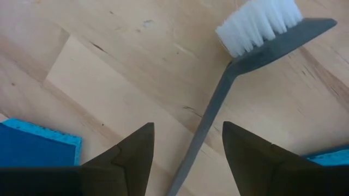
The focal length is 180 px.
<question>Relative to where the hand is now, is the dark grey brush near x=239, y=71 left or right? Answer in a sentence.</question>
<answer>In this image, the dark grey brush near x=239, y=71 sits on the gripper's right.</answer>
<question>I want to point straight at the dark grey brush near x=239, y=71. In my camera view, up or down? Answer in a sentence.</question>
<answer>For the jaws to point directly at the dark grey brush near x=239, y=71, the camera frame direction is up.</answer>
